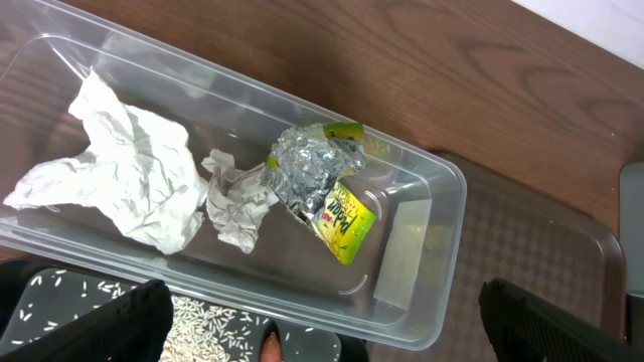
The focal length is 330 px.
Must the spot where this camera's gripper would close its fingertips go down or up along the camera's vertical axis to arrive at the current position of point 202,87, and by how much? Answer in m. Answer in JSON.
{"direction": "up", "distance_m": 0.099}

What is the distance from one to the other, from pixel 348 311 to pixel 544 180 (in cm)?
29.3

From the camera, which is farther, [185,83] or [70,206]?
[70,206]

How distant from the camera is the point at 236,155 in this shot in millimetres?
291

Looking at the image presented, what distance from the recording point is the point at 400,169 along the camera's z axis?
0.262 m

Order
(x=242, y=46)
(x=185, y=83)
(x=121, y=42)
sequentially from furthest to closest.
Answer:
(x=242, y=46) → (x=185, y=83) → (x=121, y=42)

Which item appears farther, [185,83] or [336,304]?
[336,304]

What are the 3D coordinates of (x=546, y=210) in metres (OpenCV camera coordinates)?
(0.260, 0.034, 0.380)

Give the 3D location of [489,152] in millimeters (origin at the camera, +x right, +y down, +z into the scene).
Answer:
(192, -34, 379)

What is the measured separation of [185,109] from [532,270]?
39.5 centimetres

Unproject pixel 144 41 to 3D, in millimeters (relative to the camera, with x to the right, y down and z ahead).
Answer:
(-108, -84, 195)

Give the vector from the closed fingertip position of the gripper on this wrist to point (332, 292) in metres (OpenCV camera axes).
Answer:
(0.008, 0.067, 0.202)

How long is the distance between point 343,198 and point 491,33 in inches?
12.10

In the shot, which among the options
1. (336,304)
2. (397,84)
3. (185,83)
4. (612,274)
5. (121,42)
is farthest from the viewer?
(612,274)

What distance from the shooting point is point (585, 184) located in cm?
41.4

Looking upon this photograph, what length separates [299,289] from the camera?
29.0 cm

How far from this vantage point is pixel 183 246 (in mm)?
256

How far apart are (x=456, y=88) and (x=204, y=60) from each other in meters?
0.292

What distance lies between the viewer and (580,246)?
38.9 cm

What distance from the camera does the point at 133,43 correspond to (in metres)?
0.199

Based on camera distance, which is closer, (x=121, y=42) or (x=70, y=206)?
(x=121, y=42)

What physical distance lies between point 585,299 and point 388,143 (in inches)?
13.33

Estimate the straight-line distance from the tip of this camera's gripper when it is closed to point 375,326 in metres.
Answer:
0.147

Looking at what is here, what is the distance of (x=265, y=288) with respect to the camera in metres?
0.280

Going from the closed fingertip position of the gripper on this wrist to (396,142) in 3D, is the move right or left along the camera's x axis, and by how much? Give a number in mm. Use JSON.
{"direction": "right", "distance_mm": 52}

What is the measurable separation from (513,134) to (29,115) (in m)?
0.476

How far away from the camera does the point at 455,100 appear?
0.378 meters
